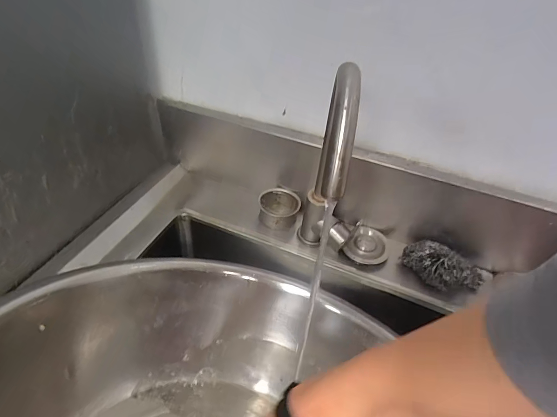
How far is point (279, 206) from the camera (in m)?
0.636
